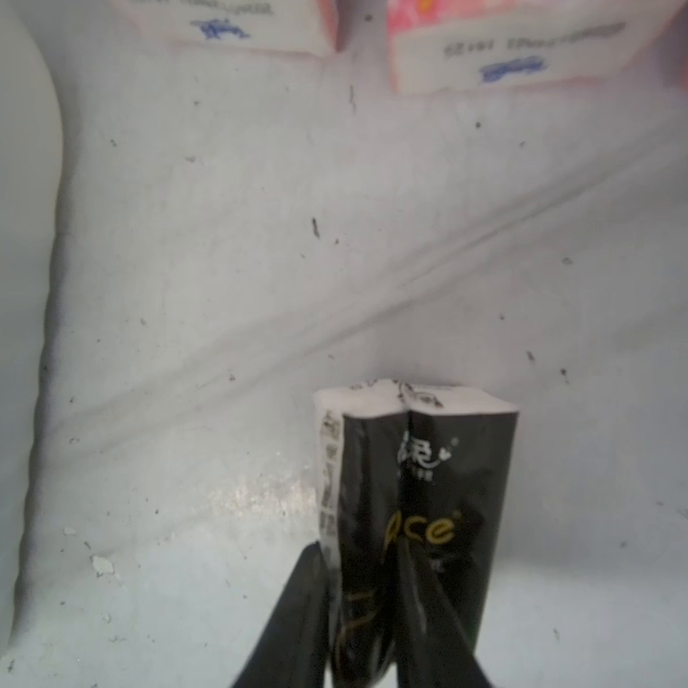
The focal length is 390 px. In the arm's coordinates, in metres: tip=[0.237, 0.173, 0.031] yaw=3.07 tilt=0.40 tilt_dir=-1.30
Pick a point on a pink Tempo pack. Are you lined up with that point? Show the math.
Pink Tempo pack: at (459, 44)
Spot straight below the gripper: (367, 564)
Gap right in the image: about 0.018 m
Gap up in the image: about 0.108 m
Image right, in the arm's axes = (cos(yaw), sin(yaw)) = (cos(3.07), sin(3.07)) = (-0.997, 0.072)
Image up, in the arm's axes = (-sin(yaw), cos(yaw)) = (-0.072, -0.997)
Move = gap right * image right + gap up * image up = 0.018 * (-0.997, 0.072) + 0.108 * (-0.072, -0.997) = (-0.026, -0.106) m
Target = tip + move = (0.237, 0.173) + (-0.026, -0.106) = (0.211, 0.067) m
Length of the move = sqrt((-0.026)^2 + (-0.106)^2) = 0.109 m
Lined up (within 0.02 m)? 0.109 >= 0.02, so no
